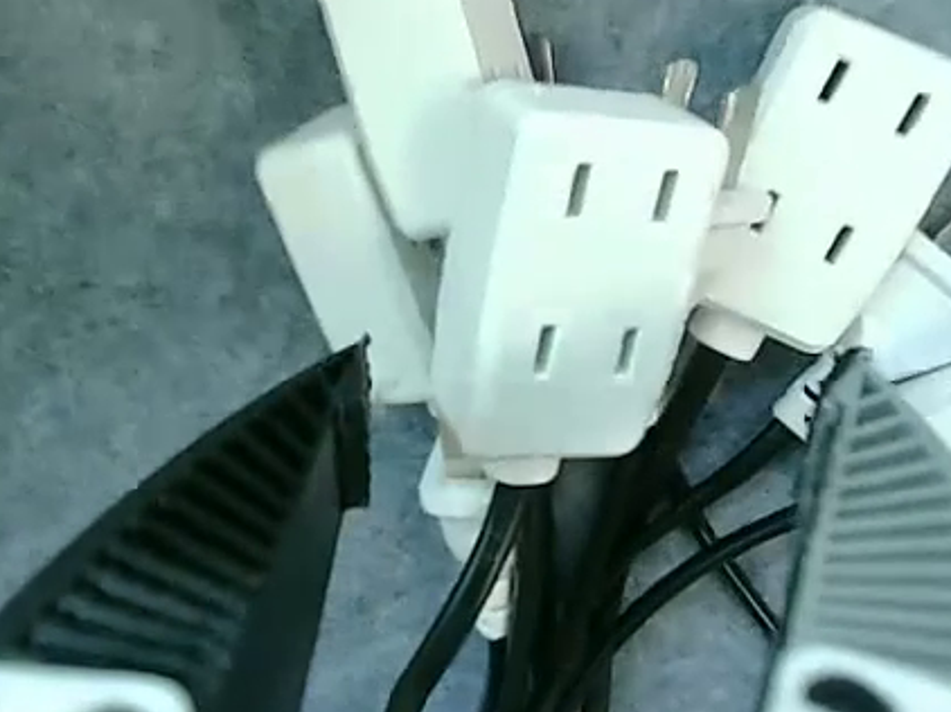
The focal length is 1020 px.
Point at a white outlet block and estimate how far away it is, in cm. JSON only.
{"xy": [589, 190], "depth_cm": 12.9}
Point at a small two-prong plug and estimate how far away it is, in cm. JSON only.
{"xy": [934, 309], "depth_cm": 16.0}
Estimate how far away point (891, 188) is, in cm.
14.8
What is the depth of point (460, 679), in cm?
22.0
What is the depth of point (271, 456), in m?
0.111
